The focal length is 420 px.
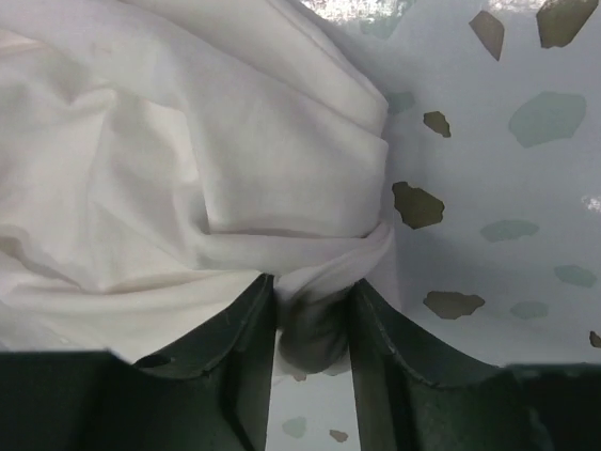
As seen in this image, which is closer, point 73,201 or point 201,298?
point 201,298

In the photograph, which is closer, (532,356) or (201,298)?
(532,356)

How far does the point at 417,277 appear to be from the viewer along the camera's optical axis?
152 mm

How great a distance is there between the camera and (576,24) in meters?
0.105

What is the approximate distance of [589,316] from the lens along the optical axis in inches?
4.99

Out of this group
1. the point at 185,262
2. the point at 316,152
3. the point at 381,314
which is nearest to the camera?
the point at 381,314

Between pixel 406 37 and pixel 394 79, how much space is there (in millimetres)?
12

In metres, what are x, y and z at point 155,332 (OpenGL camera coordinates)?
(-0.066, -0.049, -0.192)

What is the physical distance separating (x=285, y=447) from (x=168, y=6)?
0.216 metres

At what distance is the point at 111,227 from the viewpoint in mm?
183

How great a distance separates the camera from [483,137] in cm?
12.5

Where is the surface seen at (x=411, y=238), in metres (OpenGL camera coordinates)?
(0.040, -0.005, -0.148)

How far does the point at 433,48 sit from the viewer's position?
0.124 m

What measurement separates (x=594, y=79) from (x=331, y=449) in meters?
0.192

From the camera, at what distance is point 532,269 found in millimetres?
131

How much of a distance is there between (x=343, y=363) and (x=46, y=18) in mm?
171

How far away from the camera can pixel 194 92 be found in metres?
0.133

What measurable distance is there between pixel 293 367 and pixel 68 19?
14.6 cm

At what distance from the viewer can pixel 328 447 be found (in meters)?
0.209

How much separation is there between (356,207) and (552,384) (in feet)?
0.345

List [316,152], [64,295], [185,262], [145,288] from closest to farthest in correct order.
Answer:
[316,152] < [185,262] < [145,288] < [64,295]

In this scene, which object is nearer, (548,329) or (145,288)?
(548,329)

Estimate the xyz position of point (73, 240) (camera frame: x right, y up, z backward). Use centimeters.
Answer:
(-11.3, -0.8, -21.1)
